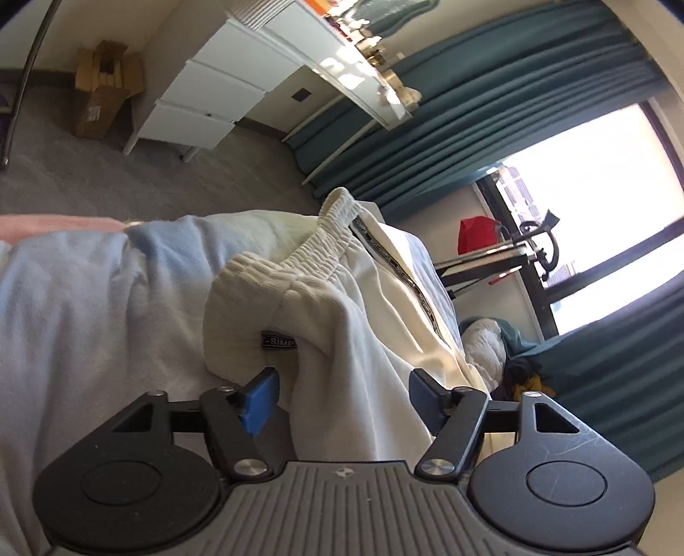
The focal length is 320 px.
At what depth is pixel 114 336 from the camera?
0.132 meters

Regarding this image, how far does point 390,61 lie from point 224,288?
66.65 inches

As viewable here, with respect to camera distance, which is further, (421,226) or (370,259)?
(421,226)

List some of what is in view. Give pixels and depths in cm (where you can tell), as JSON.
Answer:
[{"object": "bright window", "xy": [599, 192]}, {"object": "cardboard box", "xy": [102, 89]}, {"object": "elastic waistband", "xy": [324, 239], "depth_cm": 32.6}, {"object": "ribbed cuff", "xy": [240, 299], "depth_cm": 16.4}]

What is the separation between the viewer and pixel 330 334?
15.8 cm

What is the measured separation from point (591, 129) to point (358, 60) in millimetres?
1462

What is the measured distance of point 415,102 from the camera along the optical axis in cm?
141.5

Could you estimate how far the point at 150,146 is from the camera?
961mm

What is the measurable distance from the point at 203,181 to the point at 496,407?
1.348m

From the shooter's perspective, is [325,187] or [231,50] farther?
[325,187]

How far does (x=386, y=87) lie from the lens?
3.802 feet

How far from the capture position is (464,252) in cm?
147.0

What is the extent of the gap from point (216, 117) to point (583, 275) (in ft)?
6.530

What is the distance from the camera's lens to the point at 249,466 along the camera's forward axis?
0.062 m

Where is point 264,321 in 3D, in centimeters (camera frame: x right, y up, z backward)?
(-4.3, -1.1, -16.2)

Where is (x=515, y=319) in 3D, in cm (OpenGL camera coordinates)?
(93.6, -10.8, -160.9)

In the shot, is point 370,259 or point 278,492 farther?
point 370,259

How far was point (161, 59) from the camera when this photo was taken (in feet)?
2.202
